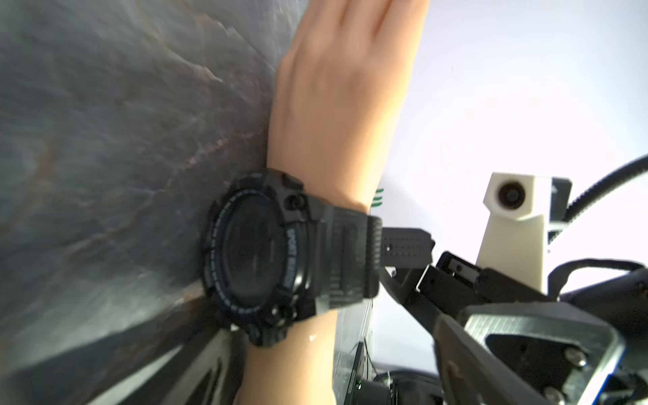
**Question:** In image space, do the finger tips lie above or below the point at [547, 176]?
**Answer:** Below

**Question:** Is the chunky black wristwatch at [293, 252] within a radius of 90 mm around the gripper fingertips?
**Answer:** Yes

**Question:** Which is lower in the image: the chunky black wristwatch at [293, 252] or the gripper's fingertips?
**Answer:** The gripper's fingertips

